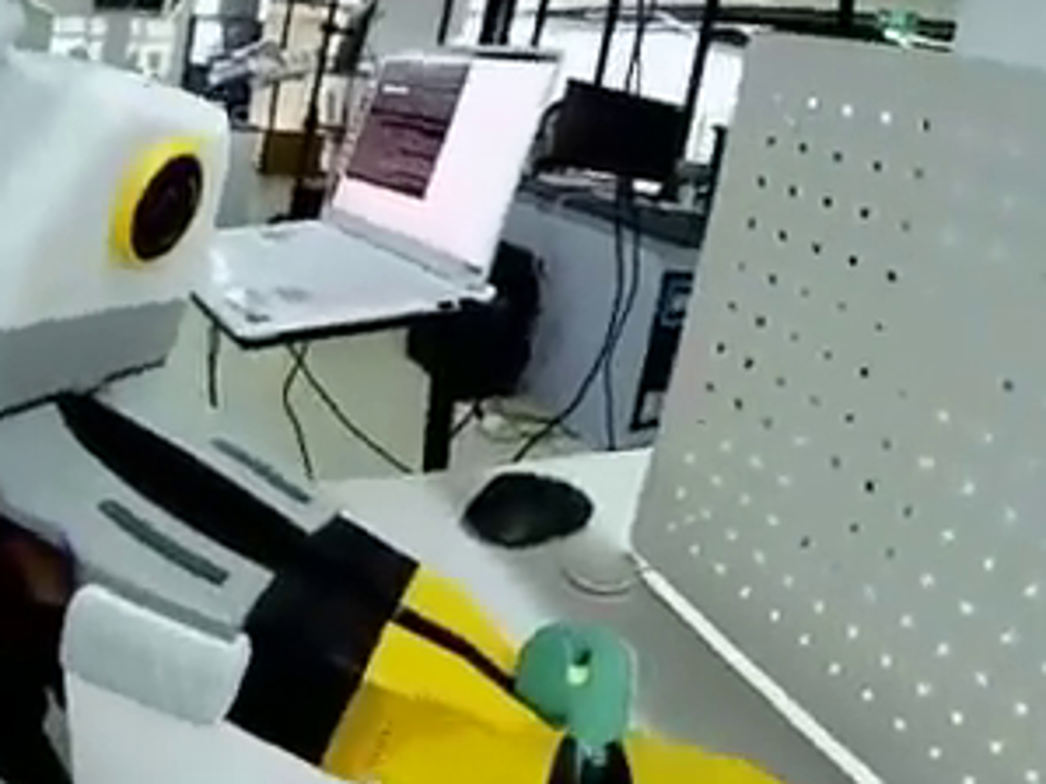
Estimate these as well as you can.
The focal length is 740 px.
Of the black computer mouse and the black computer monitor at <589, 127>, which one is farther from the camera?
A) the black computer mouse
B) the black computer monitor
B)
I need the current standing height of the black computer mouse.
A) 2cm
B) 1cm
A)
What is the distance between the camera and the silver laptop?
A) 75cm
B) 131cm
A)
